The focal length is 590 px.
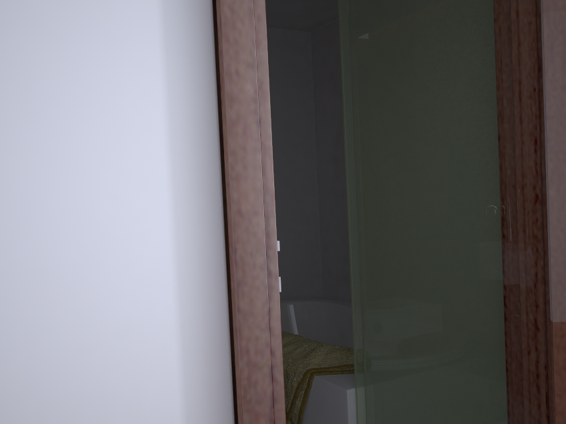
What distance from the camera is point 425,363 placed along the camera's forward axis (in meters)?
1.88

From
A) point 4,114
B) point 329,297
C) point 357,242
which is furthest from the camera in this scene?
point 329,297

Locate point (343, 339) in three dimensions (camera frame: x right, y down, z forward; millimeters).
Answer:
(372, 790, 3651)

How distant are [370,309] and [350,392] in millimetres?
329

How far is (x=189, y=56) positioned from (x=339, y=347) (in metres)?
1.83

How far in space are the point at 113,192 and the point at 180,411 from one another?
0.36 meters

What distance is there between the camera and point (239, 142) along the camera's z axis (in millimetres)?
927

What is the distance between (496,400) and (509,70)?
0.89m

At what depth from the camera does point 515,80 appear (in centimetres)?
137

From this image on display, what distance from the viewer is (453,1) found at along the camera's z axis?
66.8 inches

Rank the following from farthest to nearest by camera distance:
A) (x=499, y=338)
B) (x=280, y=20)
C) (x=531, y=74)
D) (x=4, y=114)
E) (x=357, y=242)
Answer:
(x=280, y=20) → (x=357, y=242) → (x=499, y=338) → (x=531, y=74) → (x=4, y=114)

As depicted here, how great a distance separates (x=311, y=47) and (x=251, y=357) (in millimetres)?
3524

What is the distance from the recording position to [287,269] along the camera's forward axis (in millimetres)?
4078

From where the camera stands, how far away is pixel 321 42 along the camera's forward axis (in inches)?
160

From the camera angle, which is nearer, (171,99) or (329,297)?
(171,99)

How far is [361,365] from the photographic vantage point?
217 centimetres

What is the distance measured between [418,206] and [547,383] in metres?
0.69

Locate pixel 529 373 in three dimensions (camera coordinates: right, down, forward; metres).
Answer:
(0.58, 0.38, 1.38)

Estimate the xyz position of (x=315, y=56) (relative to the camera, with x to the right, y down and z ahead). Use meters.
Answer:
(0.23, -1.08, 4.13)

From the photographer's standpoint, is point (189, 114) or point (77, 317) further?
point (189, 114)

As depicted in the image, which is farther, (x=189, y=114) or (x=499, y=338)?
(x=499, y=338)

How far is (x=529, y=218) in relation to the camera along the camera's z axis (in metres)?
1.36

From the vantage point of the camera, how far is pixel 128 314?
89cm
